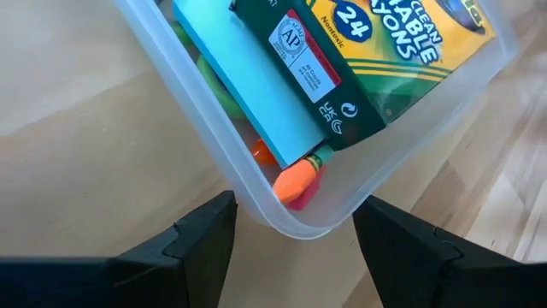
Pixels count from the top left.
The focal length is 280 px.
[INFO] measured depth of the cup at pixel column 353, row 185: No cup in view.
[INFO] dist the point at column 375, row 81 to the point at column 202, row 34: 6.8 cm.
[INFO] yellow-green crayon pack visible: YES.
